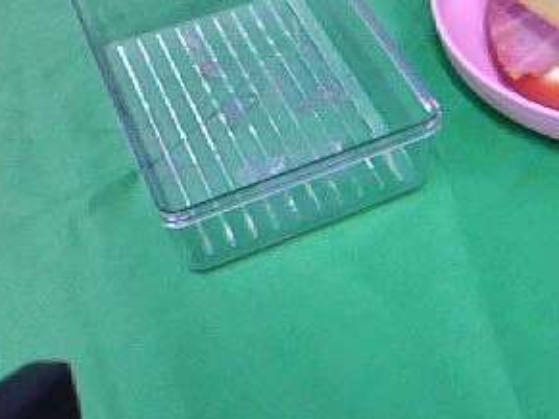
Say whether the spot at (490, 268) is located less than 90 centimetres from the camera that shot this. Answer: Yes
Can you tell how far the spot at (235, 160) is from the camera? Answer in centimeters. Leave out the unit. Answer: 48.2
I'm wondering how far the spot at (346, 141) is from the spot at (160, 125). Answer in centimeters. Leave out the unit. Answer: 9.8
